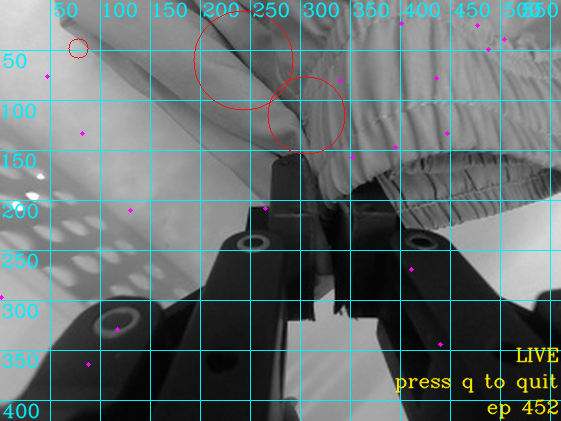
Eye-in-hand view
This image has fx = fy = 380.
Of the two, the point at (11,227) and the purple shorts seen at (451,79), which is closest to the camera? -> the purple shorts seen at (451,79)
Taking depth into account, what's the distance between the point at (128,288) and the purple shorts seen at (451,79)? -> 4.5 in
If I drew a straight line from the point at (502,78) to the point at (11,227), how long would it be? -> 5.4 in
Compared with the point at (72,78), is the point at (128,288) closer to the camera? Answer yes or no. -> yes
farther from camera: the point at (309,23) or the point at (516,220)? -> the point at (516,220)
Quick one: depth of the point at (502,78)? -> 3.6 in
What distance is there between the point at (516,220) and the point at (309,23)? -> 5.4 in
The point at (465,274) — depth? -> 2.7 in
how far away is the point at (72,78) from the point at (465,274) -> 6.9 in
